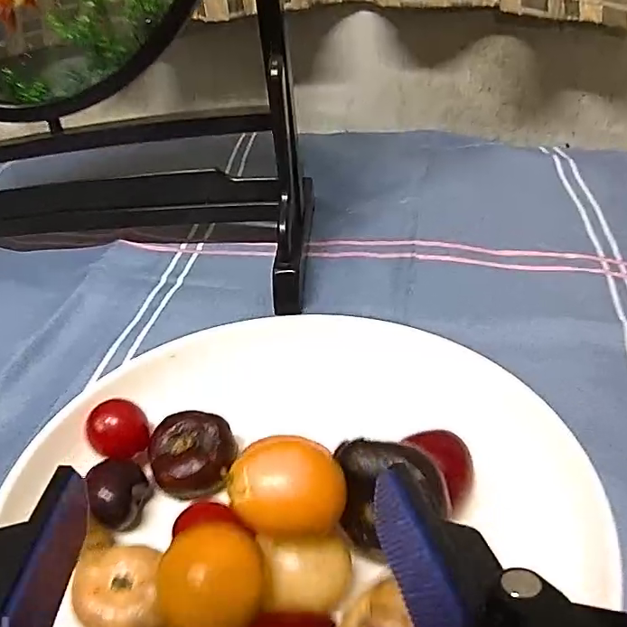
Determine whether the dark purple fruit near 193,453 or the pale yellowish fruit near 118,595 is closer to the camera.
the pale yellowish fruit

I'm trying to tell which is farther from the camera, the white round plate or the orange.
the white round plate

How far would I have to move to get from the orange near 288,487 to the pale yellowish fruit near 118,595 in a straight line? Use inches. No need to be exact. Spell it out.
three inches

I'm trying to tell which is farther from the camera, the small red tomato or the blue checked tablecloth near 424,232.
the blue checked tablecloth

